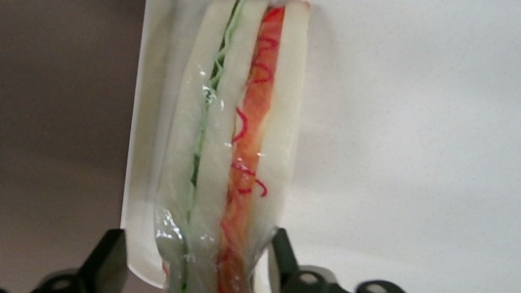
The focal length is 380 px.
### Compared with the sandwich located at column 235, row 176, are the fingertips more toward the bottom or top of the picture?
Bottom.

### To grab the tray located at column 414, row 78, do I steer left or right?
Right.

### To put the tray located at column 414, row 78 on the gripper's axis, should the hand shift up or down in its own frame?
Up.

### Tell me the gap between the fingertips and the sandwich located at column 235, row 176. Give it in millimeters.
36 millimeters.

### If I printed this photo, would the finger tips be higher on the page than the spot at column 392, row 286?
Yes.

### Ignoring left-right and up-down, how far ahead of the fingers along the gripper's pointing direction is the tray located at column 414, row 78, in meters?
0.032 meters.

